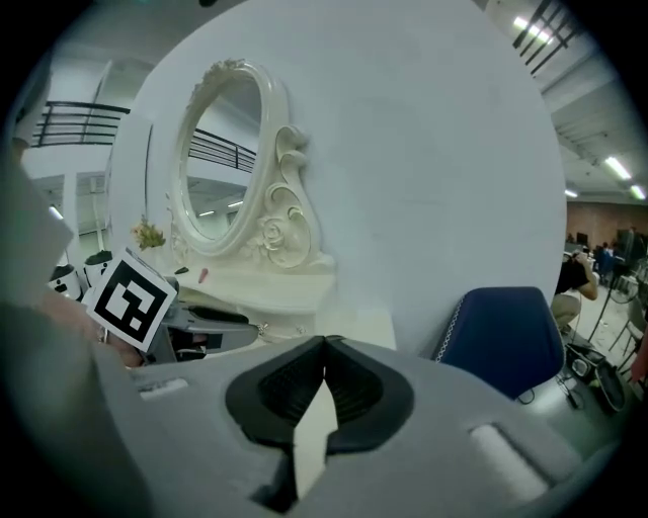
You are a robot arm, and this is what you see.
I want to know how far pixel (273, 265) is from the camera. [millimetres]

354mm

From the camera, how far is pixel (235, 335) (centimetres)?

15.8cm

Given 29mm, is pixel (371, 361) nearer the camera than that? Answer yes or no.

no

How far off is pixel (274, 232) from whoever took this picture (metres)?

0.311m

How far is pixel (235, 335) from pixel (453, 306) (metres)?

0.422m

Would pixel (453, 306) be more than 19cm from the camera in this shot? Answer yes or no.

yes

